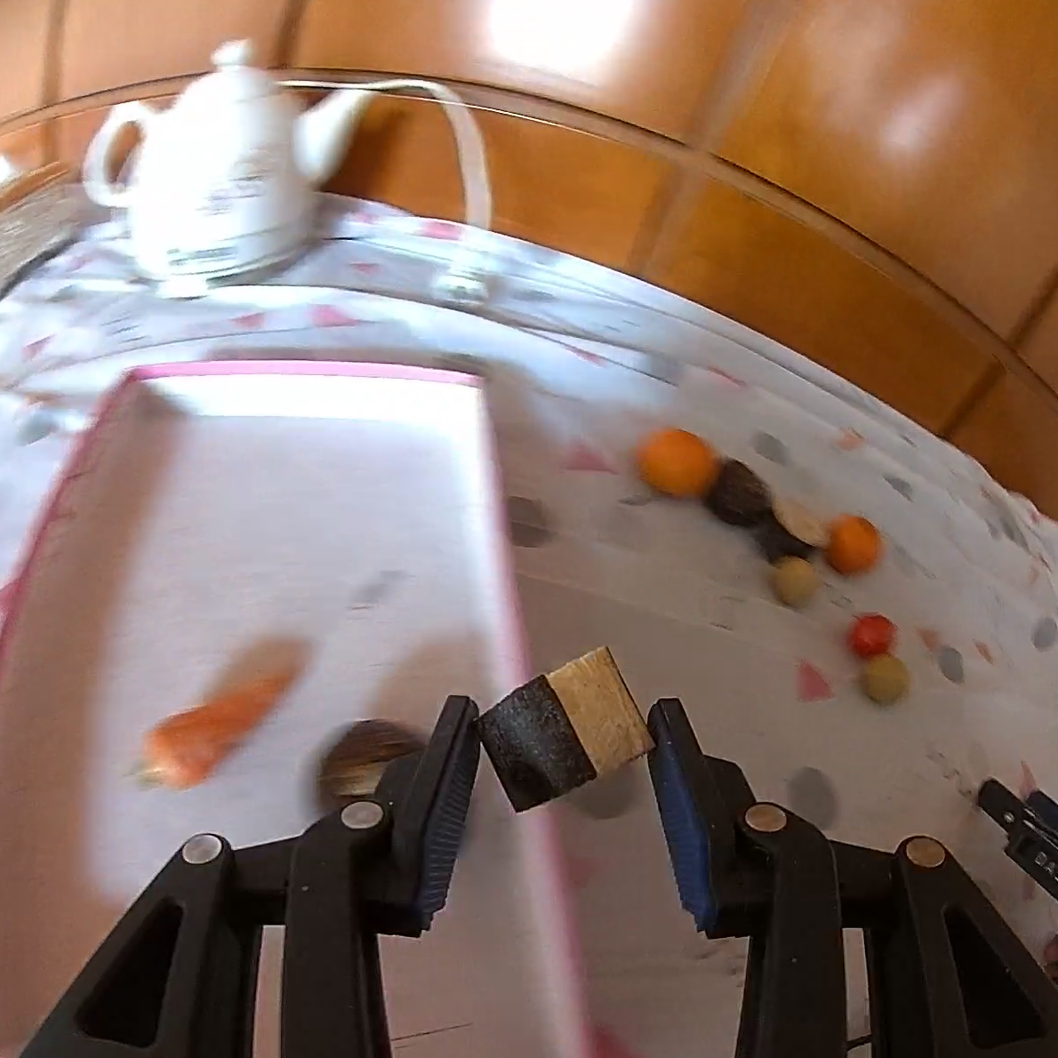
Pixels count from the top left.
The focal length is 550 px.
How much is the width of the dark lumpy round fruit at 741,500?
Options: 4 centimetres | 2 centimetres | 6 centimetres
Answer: 4 centimetres
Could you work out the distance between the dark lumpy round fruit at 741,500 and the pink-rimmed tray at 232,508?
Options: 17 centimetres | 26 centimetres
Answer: 26 centimetres
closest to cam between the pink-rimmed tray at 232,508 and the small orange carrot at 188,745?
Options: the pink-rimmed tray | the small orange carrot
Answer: the small orange carrot
